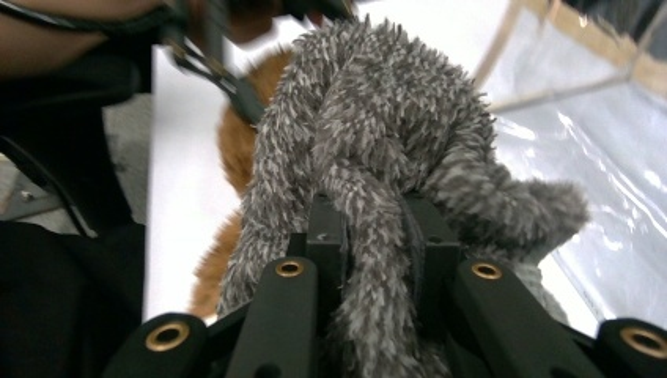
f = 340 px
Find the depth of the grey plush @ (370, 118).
That's 94 millimetres.
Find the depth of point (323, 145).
That's 96 millimetres.
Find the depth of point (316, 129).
That's 102 millimetres.
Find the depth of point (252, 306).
That's 59 millimetres.
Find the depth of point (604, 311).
That's 219 millimetres.
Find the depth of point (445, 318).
That's 72 millimetres.
